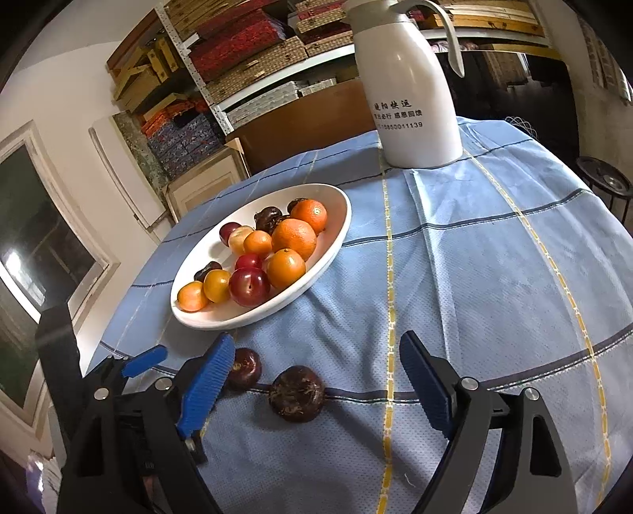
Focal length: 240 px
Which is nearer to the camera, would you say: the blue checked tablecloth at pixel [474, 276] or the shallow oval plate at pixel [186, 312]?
blue checked tablecloth
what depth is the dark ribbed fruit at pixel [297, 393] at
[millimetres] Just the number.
146
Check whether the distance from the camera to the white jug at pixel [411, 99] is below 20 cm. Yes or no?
No
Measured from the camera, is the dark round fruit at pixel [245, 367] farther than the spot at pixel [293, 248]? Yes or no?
No
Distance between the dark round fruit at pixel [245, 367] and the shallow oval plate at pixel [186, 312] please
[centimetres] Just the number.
12.2
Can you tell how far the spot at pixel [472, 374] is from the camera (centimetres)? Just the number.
12.4
